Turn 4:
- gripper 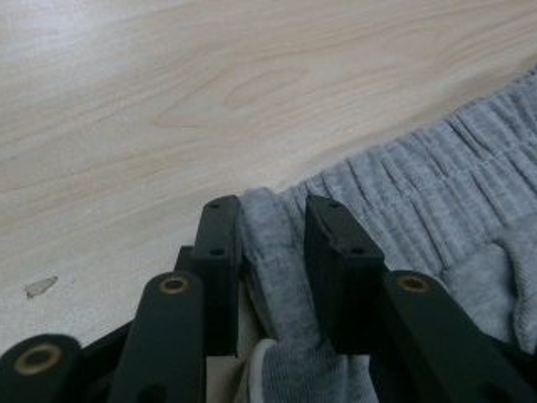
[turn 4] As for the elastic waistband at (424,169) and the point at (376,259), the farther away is the elastic waistband at (424,169).
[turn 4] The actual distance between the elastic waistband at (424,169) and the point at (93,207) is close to 109 millimetres.
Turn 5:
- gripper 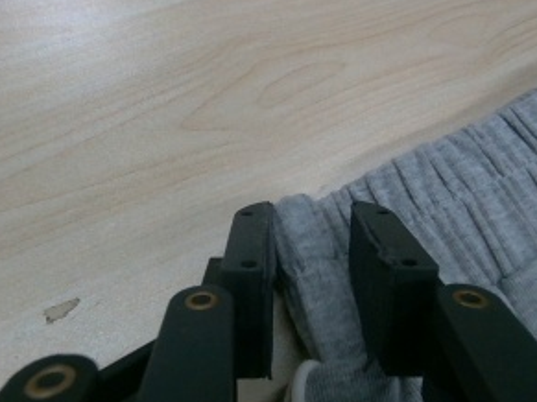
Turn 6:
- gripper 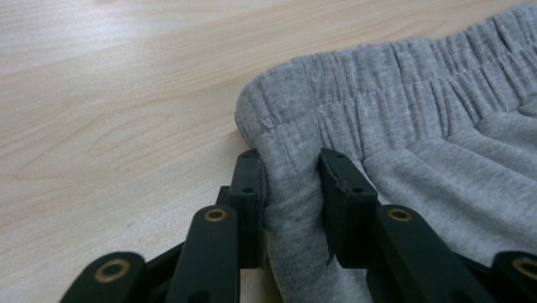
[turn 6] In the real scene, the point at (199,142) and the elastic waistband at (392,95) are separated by 96 millimetres, point to point.
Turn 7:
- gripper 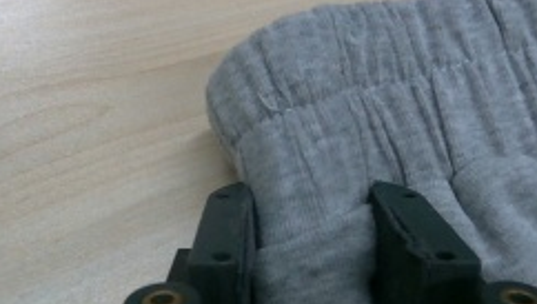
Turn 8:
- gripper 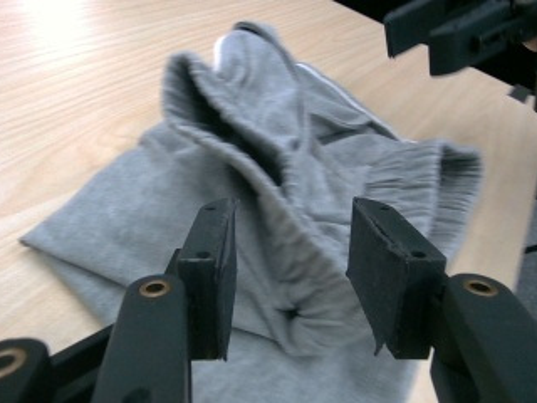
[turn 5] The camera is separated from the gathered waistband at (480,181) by 118 millimetres.
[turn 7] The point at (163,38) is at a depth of 146 millimetres.
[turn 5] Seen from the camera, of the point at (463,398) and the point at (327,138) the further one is the point at (327,138).
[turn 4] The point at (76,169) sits 115 millimetres from the camera.
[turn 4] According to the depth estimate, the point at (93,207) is 111 millimetres from the camera.
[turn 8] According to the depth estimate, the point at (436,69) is 187 millimetres from the camera.
